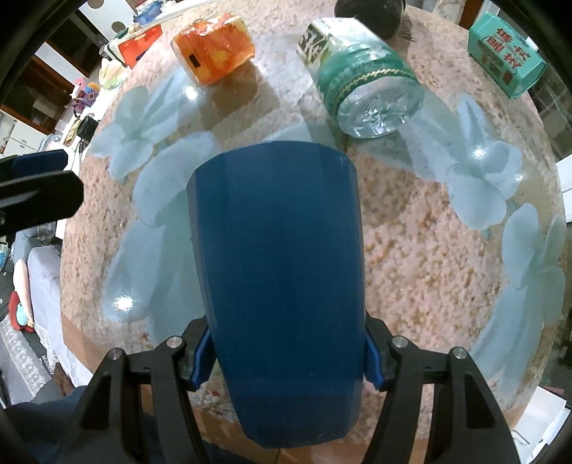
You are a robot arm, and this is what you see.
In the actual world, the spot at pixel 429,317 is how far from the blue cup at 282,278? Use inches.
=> Looks like 5 inches.
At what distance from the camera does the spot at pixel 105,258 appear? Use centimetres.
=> The spot at pixel 105,258 sits about 16 centimetres away.
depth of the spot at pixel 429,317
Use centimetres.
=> About 12 centimetres from the camera.
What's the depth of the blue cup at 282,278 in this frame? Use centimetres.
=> It's roughly 6 centimetres from the lens.
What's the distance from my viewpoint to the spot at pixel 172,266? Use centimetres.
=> Looks like 15 centimetres.
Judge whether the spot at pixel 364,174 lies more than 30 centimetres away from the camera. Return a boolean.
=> False
